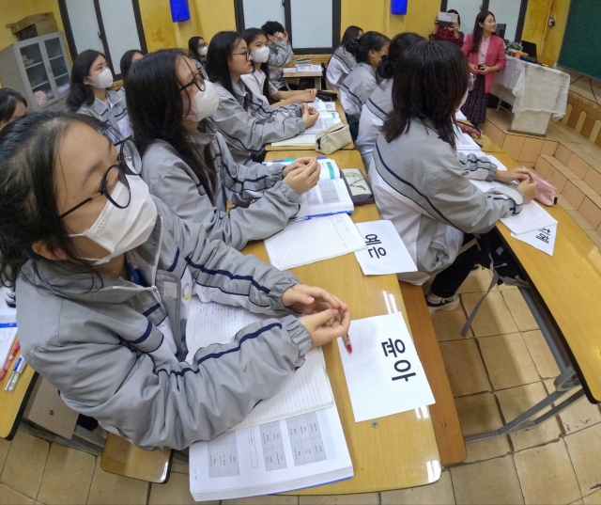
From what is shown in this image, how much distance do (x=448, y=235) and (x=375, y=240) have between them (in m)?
0.57

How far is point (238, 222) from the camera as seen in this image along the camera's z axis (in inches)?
50.2

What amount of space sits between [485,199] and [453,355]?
33.9 inches

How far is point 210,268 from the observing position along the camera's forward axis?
107cm

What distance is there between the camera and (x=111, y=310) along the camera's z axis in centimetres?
75

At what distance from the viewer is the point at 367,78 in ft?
8.71

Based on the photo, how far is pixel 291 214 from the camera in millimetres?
1317

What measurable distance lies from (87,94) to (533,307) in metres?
3.14

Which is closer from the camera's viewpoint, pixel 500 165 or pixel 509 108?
pixel 500 165

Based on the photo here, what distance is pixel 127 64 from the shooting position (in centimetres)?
287

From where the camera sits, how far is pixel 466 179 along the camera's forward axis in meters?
1.33

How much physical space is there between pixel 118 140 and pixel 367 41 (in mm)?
2364

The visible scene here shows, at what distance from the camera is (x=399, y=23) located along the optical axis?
4.91 meters

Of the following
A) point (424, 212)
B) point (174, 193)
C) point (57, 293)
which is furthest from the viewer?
point (424, 212)

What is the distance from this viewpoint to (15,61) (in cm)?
358

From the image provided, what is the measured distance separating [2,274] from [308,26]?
5.60m

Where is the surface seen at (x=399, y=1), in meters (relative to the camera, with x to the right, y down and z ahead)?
(1.24, -3.13, 4.68)

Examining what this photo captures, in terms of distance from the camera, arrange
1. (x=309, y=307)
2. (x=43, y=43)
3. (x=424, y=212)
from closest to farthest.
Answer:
(x=309, y=307) → (x=424, y=212) → (x=43, y=43)

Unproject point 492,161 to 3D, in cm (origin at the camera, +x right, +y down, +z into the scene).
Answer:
(96, -46, 188)

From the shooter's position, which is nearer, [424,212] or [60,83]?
[424,212]

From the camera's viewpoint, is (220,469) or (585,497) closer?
(220,469)

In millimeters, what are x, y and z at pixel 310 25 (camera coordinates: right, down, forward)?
(139, -3182, 5262)

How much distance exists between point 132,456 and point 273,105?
97.9 inches
